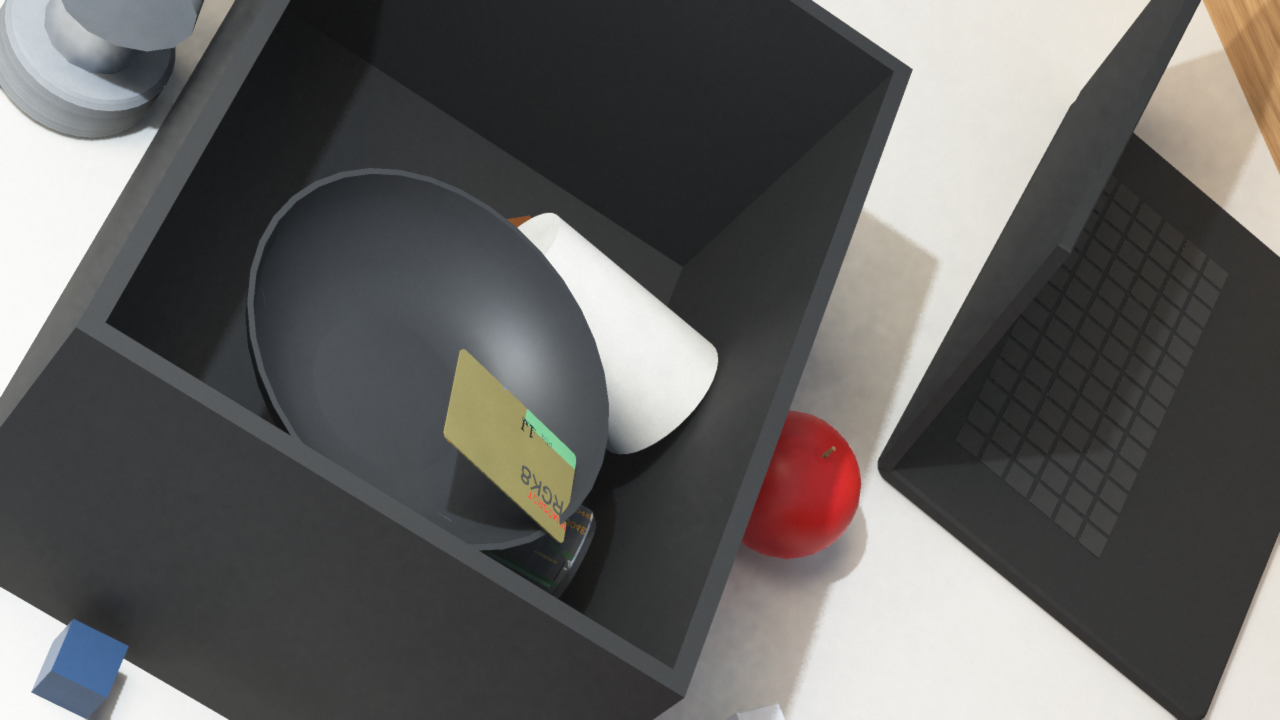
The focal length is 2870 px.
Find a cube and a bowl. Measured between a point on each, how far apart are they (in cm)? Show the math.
Cube: at (79, 669), depth ≈ 130.3 cm
Bowl: at (396, 330), depth ≈ 135.5 cm
Difference in the image plane ≈ 20.8 cm
Depth difference = 135.5 - 130.3 = 5.2 cm
Distance = sqrt(difference in the image plane^2 + depth difference^2) = sqrt(20.8^2 + 5.2^2) = 21.4 cm
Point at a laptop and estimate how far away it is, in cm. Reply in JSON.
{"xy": [1113, 395], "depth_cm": 173.7}
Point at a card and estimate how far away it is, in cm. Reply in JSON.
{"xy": [510, 445], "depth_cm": 129.6}
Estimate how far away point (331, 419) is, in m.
1.309
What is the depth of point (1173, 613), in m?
1.681
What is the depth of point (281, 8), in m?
1.281
